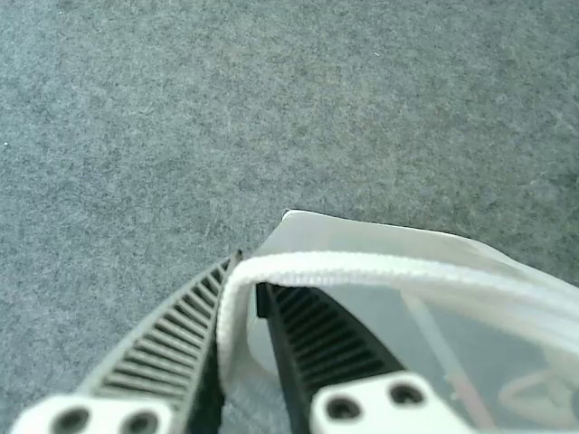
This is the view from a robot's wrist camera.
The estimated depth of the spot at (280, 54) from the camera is 306 millimetres.
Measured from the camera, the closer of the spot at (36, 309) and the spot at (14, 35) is the spot at (36, 309).
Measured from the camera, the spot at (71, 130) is 294 millimetres away.
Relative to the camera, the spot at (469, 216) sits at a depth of 280 millimetres.
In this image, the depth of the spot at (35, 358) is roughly 262 millimetres.
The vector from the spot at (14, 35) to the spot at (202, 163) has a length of 179 millimetres.
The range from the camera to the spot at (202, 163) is 291 millimetres.
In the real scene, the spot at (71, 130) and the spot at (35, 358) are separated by 157 millimetres, point to point.
